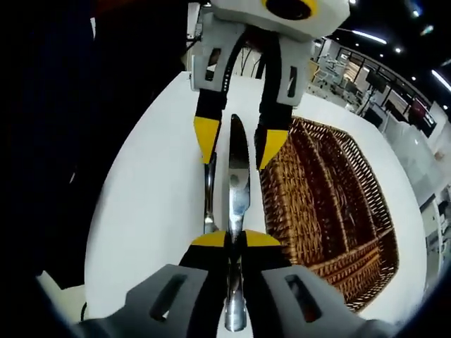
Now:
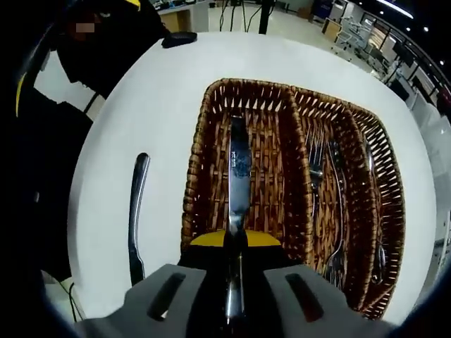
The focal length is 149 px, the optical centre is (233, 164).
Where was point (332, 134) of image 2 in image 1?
[321, 147]
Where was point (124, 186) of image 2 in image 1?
[192, 173]
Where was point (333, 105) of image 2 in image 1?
[321, 128]
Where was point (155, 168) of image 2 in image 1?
[221, 161]
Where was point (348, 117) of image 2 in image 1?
[331, 135]
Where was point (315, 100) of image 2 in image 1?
[311, 126]
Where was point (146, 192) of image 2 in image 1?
[216, 176]
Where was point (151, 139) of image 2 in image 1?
hidden
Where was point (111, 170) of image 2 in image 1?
[174, 161]
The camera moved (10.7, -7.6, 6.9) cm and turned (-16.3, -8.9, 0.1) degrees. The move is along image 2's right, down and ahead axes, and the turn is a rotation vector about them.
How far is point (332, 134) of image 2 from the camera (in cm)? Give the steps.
Match in image 1: (321, 147)
Lens distortion: too large to triangulate
Depth ≈ 16.9 cm
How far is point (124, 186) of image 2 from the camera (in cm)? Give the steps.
Match in image 1: (192, 173)
Lens distortion: too large to triangulate
Depth ≈ 14.5 cm
